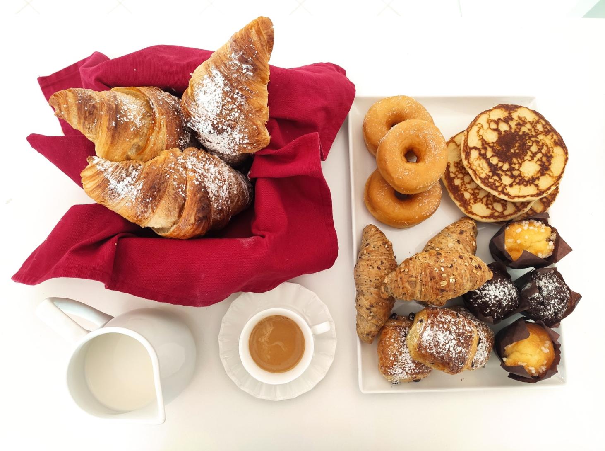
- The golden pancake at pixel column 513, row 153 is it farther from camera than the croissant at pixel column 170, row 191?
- yes
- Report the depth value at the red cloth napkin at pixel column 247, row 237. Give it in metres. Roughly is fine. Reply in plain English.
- The red cloth napkin at pixel column 247, row 237 lies at roughly 0.49 m from the camera.
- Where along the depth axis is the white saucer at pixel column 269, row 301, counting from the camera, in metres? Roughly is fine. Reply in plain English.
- The camera is separated from the white saucer at pixel column 269, row 301 by 0.54 m.
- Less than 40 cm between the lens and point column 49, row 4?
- no
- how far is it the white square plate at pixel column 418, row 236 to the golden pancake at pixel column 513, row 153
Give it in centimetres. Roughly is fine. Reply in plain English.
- The distance of the white square plate at pixel column 418, row 236 from the golden pancake at pixel column 513, row 153 is about 14 cm.
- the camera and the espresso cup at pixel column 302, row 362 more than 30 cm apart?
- yes
